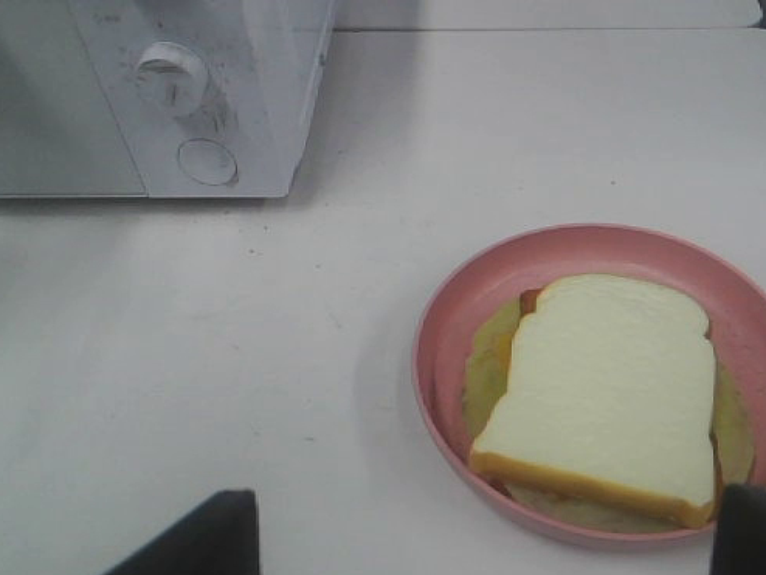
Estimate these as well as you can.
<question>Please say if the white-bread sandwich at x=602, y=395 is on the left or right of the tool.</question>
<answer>right</answer>
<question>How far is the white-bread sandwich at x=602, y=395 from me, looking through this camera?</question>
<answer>375 millimeters</answer>
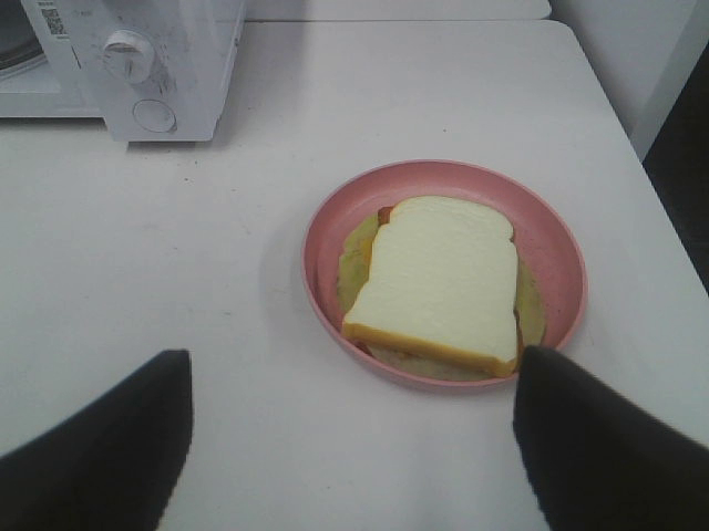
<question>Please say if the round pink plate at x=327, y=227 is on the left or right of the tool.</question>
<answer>left</answer>
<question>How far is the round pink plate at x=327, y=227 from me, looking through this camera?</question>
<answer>453 millimeters</answer>
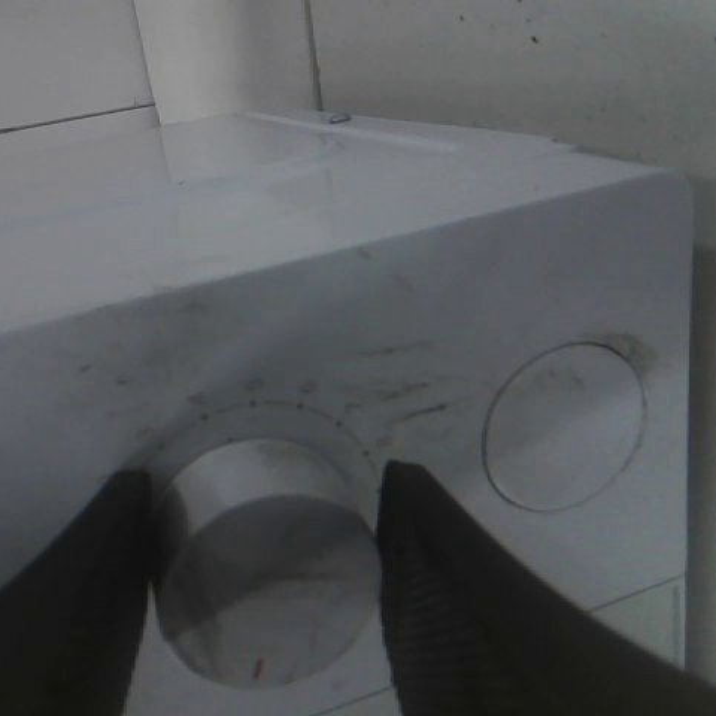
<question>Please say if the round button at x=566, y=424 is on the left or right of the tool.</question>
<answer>right</answer>
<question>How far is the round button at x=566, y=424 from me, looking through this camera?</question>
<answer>146 millimeters</answer>
